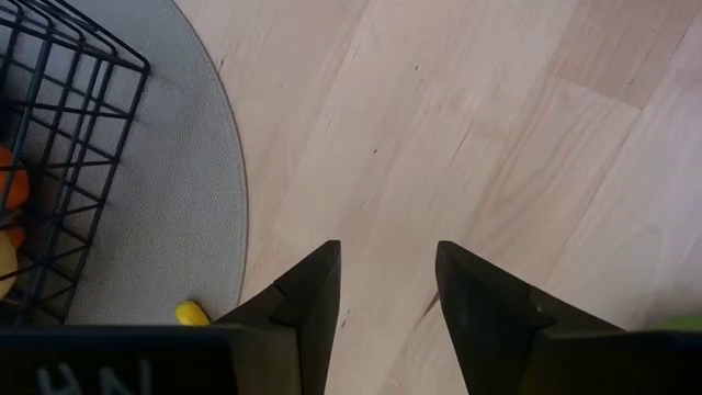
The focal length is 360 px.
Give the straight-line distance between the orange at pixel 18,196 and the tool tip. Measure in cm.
23.7 centimeters.

